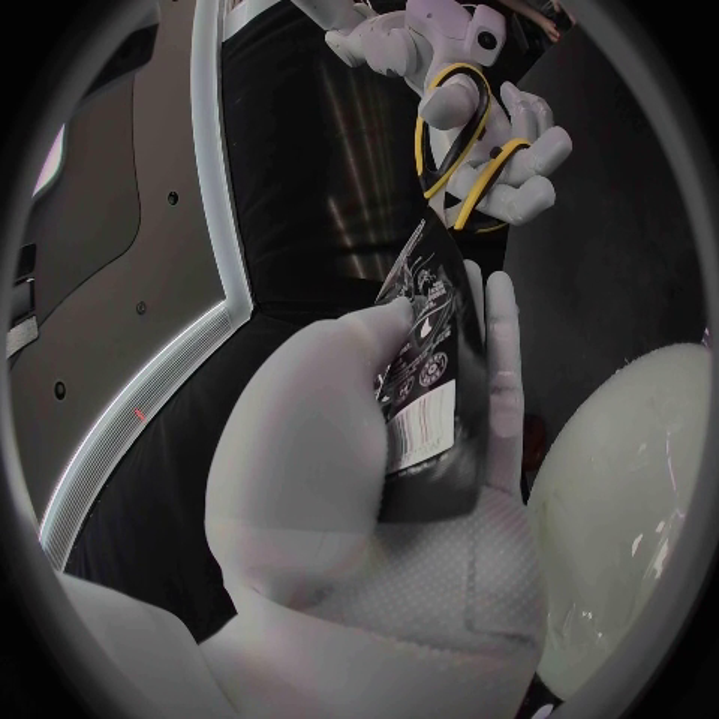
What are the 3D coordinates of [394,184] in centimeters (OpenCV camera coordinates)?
(15.9, -65.9, 82.1)

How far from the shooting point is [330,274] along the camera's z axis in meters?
1.183

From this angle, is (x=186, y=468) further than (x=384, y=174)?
No

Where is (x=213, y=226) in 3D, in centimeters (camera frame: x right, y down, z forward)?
(-93.1, -67.2, 99.0)

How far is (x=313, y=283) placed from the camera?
1.251 m

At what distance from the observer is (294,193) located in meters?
0.962

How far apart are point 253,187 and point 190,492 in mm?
1322

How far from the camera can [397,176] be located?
79.5cm

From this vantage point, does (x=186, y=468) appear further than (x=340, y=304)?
No

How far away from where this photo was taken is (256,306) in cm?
149.3

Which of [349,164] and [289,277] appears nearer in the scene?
[349,164]

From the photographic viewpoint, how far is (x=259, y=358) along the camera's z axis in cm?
109.1

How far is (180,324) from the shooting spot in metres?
0.959

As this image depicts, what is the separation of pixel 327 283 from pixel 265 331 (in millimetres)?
501

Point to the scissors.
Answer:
(456, 150)

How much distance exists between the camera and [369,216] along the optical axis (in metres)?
0.940

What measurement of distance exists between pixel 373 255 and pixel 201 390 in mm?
1158

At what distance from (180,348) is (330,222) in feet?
3.615
